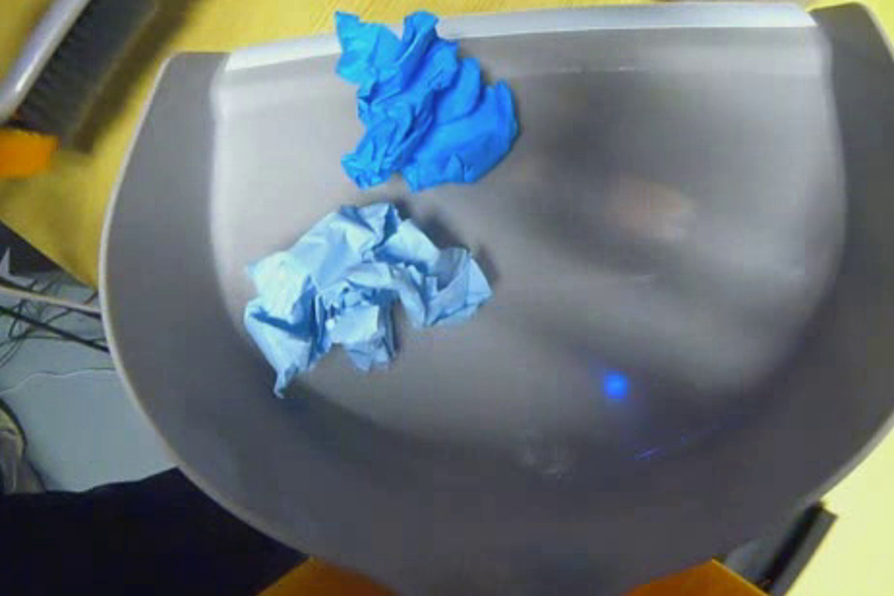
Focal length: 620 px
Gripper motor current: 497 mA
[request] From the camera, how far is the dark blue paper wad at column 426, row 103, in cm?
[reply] 15.1 cm.
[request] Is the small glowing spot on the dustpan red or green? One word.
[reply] Blue
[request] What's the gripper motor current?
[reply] The gripper motor current is 497 mA.
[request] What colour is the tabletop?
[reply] Yellowish
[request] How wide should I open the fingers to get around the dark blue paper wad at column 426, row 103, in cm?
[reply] 4.1 cm.
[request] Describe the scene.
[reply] Two crumpled wads of paper sit on the left side of a large grey dustpan. A brush with dark bristles is partly visible in the top left corner. Some cables can be seen at the left edge.
